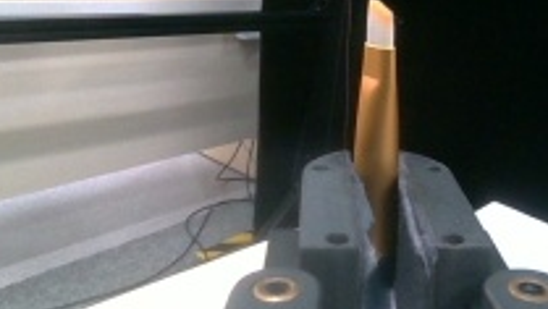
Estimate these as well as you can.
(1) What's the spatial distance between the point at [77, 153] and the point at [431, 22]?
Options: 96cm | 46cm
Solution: 96cm
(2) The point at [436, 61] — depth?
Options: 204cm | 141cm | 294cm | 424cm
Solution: 141cm
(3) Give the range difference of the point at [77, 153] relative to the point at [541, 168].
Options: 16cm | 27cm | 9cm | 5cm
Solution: 27cm
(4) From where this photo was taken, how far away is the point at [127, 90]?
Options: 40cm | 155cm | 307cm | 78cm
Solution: 155cm
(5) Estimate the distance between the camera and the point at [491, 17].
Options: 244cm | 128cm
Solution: 128cm
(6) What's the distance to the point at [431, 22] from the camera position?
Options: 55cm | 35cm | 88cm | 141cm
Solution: 141cm
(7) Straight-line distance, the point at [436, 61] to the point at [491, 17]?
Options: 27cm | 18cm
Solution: 18cm
